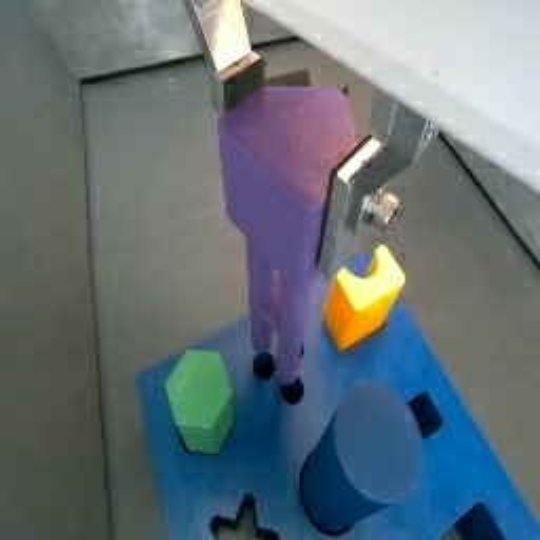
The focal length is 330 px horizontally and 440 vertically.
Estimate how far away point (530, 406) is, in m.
0.317
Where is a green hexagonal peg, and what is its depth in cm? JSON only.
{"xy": [201, 397], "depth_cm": 20.3}
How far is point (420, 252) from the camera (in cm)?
39.4
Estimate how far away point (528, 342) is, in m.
0.348
